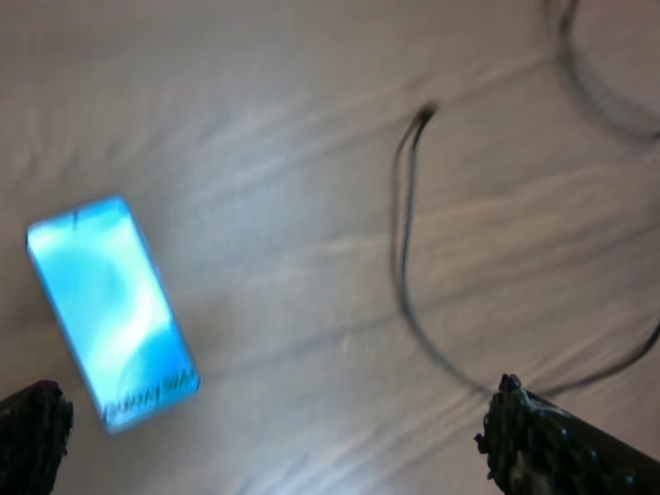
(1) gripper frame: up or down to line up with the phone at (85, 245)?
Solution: Down.
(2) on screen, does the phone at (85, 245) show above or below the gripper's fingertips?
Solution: Above.
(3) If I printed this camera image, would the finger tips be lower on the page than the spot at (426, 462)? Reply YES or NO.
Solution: NO.
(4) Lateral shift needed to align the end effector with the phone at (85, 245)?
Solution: Left 5.6 in.
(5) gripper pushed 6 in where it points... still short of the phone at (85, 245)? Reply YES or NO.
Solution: YES.
